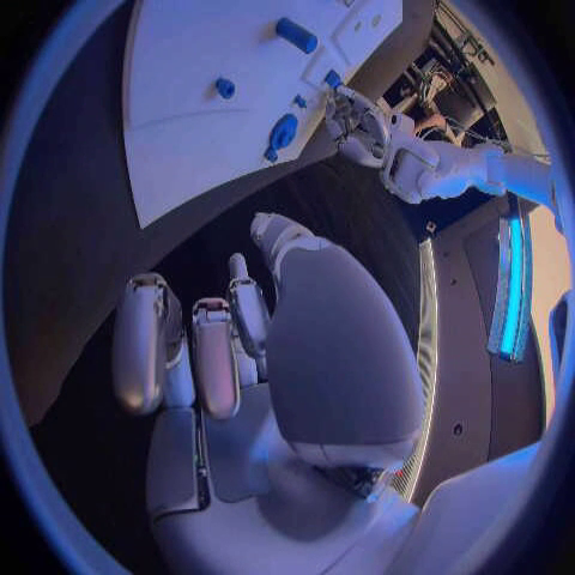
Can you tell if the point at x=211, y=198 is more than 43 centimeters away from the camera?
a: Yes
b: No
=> b: No
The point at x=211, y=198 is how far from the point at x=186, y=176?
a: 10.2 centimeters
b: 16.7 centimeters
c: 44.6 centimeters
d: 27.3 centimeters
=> a: 10.2 centimeters
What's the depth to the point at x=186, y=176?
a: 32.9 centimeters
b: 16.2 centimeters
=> b: 16.2 centimeters
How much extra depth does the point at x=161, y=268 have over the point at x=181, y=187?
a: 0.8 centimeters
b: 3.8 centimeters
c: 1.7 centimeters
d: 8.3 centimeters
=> d: 8.3 centimeters
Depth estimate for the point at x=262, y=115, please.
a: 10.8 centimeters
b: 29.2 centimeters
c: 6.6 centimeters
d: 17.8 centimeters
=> d: 17.8 centimeters
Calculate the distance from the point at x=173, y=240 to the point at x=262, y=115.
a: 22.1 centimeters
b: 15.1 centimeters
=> a: 22.1 centimeters
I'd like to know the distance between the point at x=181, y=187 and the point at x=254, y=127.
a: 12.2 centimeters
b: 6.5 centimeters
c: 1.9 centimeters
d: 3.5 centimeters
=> a: 12.2 centimeters
